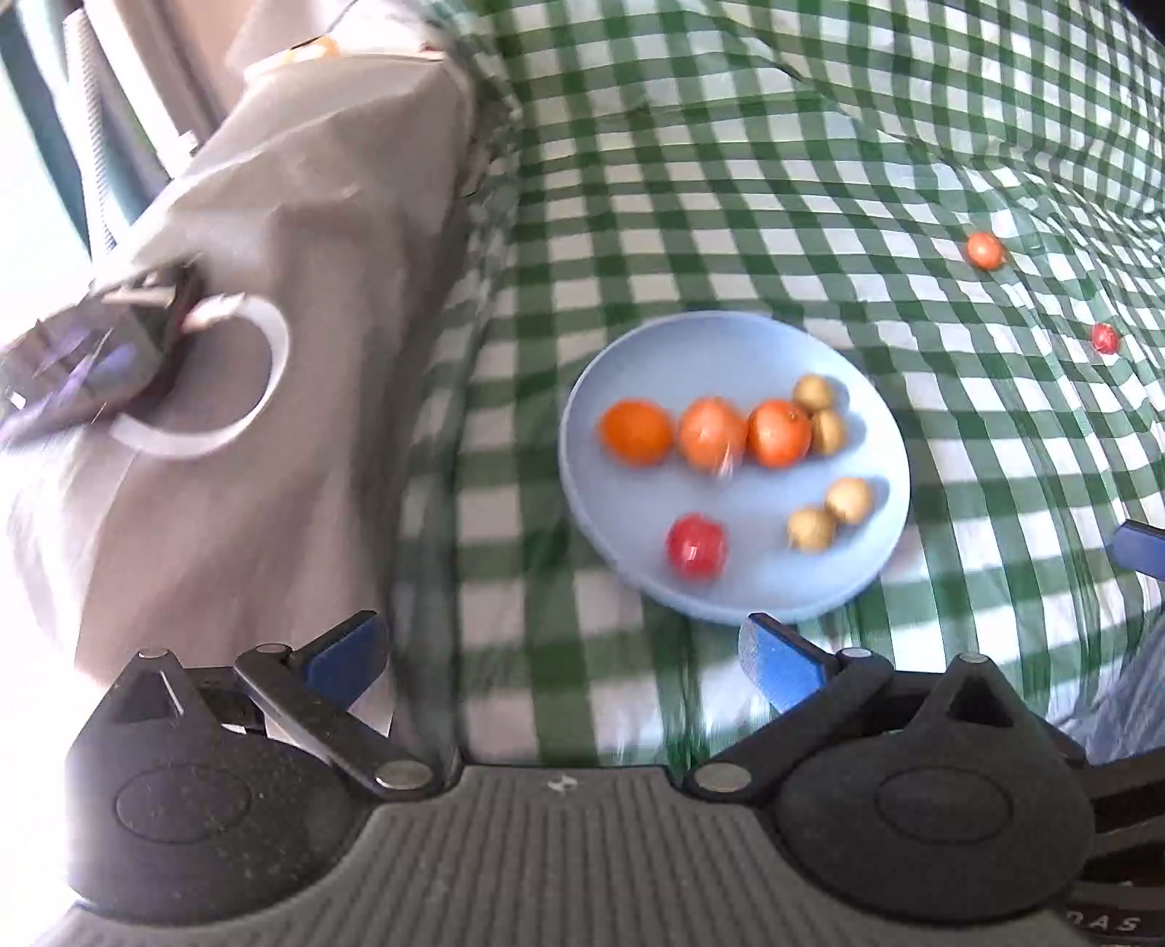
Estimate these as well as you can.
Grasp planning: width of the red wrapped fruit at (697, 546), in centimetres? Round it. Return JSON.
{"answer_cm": 3}

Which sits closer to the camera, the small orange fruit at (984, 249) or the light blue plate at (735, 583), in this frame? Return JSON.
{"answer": "light blue plate"}

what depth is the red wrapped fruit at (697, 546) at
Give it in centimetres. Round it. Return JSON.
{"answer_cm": 25}

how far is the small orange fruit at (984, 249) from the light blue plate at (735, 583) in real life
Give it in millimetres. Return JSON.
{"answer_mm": 421}

